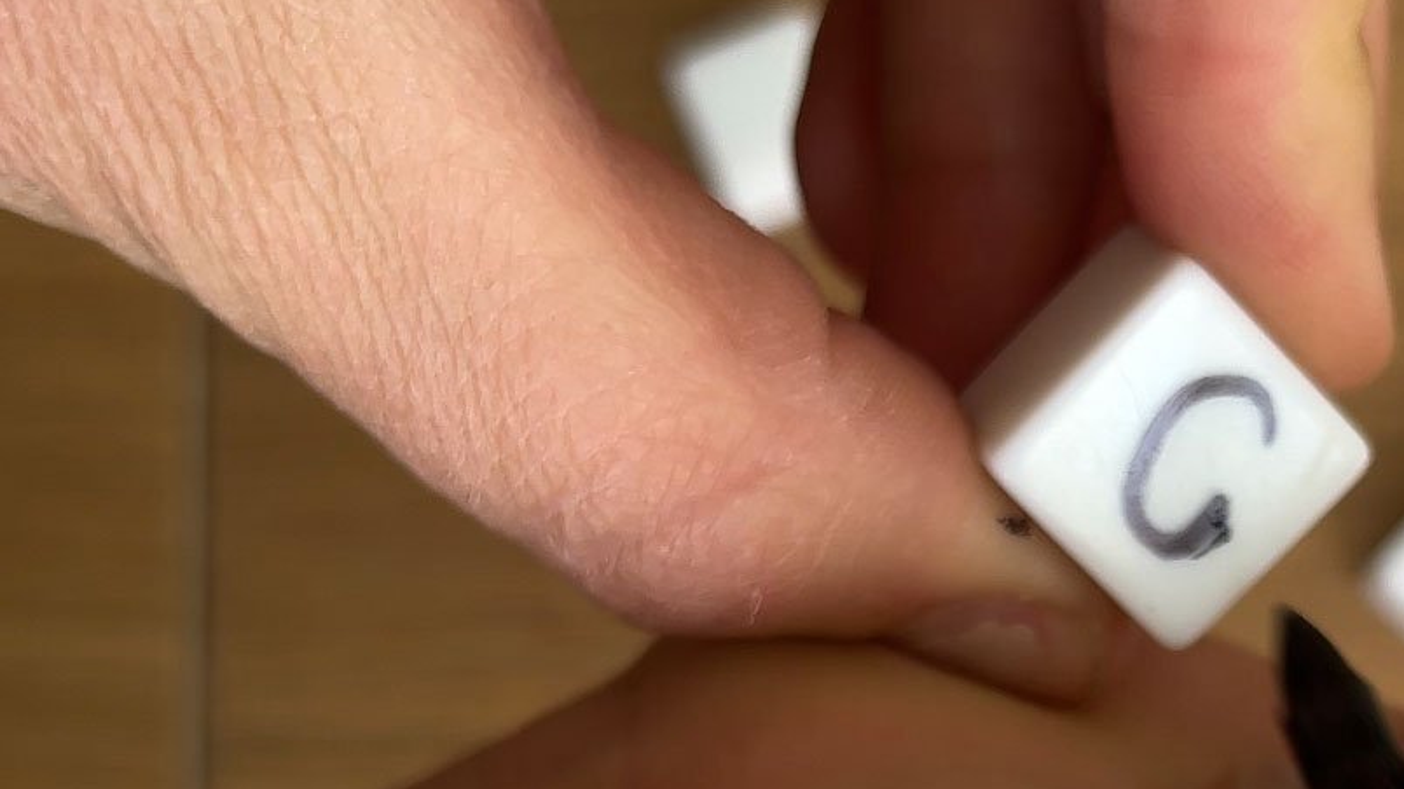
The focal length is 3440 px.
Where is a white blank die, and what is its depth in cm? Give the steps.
Position in the image: (1162, 439)
Edge pixels: (1045, 304), (1273, 564)
Size in the image = sqrt((1273 - 1045)^2 + (564 - 304)^2) = 346 px
Actual size ≈ 1.8 cm
Depth = focal length * actual size / size in the image = 3440 * 1.8 / 346 = 17.9 cm
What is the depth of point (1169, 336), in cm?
17.6
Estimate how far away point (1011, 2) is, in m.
0.207
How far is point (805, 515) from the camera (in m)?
0.172
